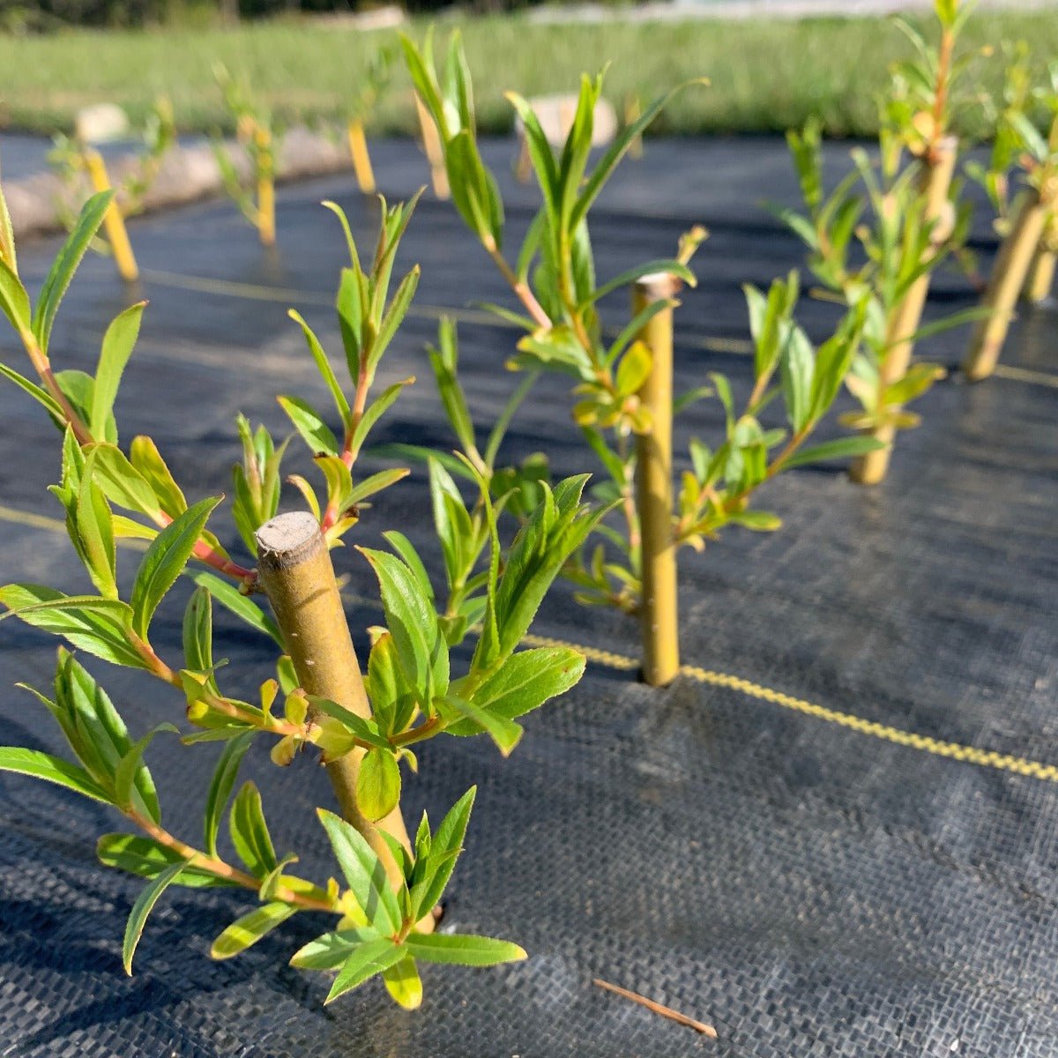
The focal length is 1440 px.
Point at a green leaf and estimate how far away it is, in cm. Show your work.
Location: (67, 265)
Endpoints: (37, 342), (102, 191)
Size in the image = sqrt((102 - 37)**2 + (342 - 191)**2) = 164 px
Physical size ~ 4.1 cm
Depth = focal length * physical size / size in the image = 1440 * 4.1 / 164 = 36.0 cm
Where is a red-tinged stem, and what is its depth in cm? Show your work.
Location: (55, 387)
Endpoints: (22, 331), (86, 443)
Size in the image = sqrt((86 - 22)**2 + (443 - 331)**2) = 129 px
Physical size ~ 3.2 cm
Depth = focal length * physical size / size in the image = 1440 * 3.2 / 129 = 35.7 cm
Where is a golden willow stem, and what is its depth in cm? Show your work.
Location: (657, 488)
Endpoints: (654, 276), (660, 686)
Size in the image = sqrt((660 - 654)**2 + (686 - 276)**2) = 410 px
Physical size ~ 15.0 cm
Depth = focal length * physical size / size in the image = 1440 * 15.0 / 410 = 52.7 cm
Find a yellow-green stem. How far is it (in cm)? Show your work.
Location: (324, 654)
Endpoints: (279, 514), (425, 924)
Size in the image = sqrt((425 - 279)**2 + (924 - 514)**2) = 435 px
Physical size ~ 11.0 cm
Depth = focal length * physical size / size in the image = 1440 * 11.0 / 435 = 36.4 cm
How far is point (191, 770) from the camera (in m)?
0.538
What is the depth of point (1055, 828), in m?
0.489
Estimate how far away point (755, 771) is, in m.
0.523
